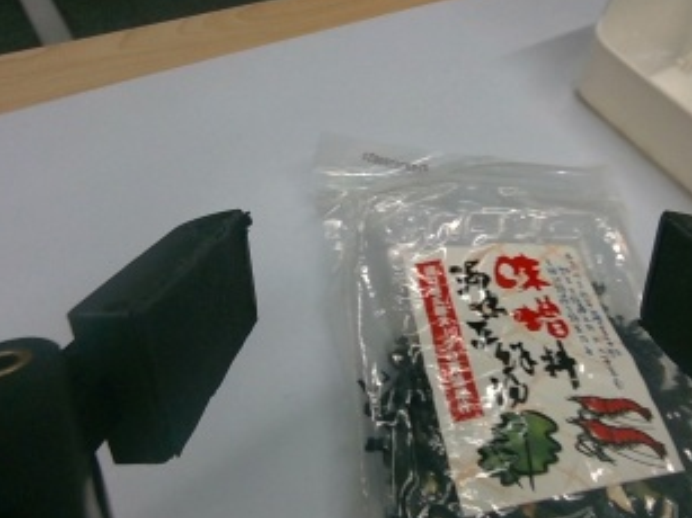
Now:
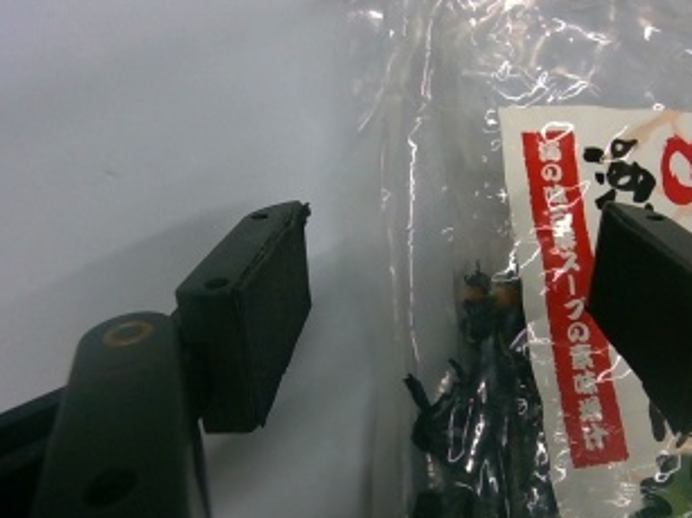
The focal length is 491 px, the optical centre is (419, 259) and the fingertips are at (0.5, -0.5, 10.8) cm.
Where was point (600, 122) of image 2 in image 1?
[458, 254]
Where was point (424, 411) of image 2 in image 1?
[369, 398]
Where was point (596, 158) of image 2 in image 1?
[456, 271]
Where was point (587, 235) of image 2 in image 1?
[453, 308]
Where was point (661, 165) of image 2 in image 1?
[494, 270]
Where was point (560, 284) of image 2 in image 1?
[440, 330]
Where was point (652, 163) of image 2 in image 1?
[488, 270]
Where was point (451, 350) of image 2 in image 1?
[384, 366]
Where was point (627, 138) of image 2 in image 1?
[472, 259]
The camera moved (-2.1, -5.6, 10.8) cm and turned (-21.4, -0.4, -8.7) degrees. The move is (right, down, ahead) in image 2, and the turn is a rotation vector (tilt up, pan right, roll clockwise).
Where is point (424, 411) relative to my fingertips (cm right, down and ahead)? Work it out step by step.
Same point in image 1: (369, 398)
Lens distortion: small
Corrected for the turn = (369, 398) rotated by (21.4, 0.4, 8.7) degrees = (368, 203)
Parallax in y = 203 − 411 = -208 px
Pixels from centre = 203 − 259 = -56 px
Depth = (focal length × move down − pixels from centre × move ahead) / parallax = (491 × (-5.6) − (-56) × 10.8) / (-208) = (-2749.6 − (-604.8)) / (-208) = -2144.8 / (-208) = 10.3 cm
Right of the camera = (x − centre x) × depth / focal length = (424 − 419) × 10.3 / 491 = 0.1 cm
Down from the camera = (y − centre y) × depth / focal length = (411 − 259) × 10.3 / 491 = 3.2 cm
From the fingertips = (right, down, depth) − fingertips = (0.1, 3.2, 10.3) − (0.5, -0.5, 10.8) = (-0.4, 3.7, -0.5) cm
Would the fingertips close on that exact spot? no
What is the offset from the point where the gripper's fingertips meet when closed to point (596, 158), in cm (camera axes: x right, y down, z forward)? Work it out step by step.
Same point in image 1: (456, 271)
Lens distortion: small
Corrected for the turn = (456, 271) rotated by (21.4, 0.4, 8.7) degrees = (474, 87)
Parallax in x = 474 − 596 = -122 px
Pixels from centre = 474 − 419 = 55 px
Depth = (focal length × move right − pixels from centre × move ahead) / parallax = (491 × (-2.1) − 55 × 10.8) / (-122) = (-1031.1 − 594) / (-122) = -1625.1 / (-122) = 13.3 cm
Right of the camera = (x − centre x) × depth / focal length = (596 − 419) × 13.3 / 491 = 4.8 cm
Down from the camera = (y − centre y) × depth / focal length = (158 − 259) × 13.3 / 491 = -2.7 cm
From the fingertips = (right, down, depth) − fingertips = (4.8, -2.7, 13.3) − (0.5, -0.5, 10.8) = (4.3, -2.2, 2.5) cm
Would the fingertips close on that exact spot? no
